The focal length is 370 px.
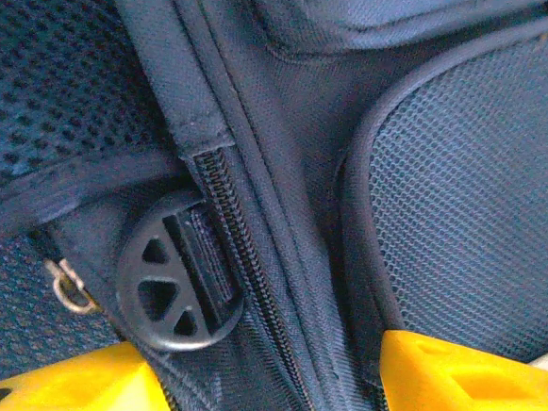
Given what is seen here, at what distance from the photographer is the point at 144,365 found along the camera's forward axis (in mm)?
73

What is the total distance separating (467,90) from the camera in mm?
104

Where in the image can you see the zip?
(236, 233)

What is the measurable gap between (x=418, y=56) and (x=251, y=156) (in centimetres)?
6.3

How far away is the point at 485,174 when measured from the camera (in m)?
0.108

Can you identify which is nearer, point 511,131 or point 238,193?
point 238,193

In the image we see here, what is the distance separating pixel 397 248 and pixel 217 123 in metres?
0.058

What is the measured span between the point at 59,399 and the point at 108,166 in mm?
43

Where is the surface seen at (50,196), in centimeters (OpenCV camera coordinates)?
(-4.0, -0.2, 6.6)

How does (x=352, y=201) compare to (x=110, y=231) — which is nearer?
(x=110, y=231)

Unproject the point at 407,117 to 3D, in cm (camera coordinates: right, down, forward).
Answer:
(3.6, -2.3, 9.8)

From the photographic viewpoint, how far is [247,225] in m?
0.082

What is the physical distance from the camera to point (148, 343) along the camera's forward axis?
0.225ft

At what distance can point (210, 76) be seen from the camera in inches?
3.03

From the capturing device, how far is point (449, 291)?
10.6 centimetres

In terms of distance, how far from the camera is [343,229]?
3.90 inches

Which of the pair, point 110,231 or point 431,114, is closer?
point 110,231
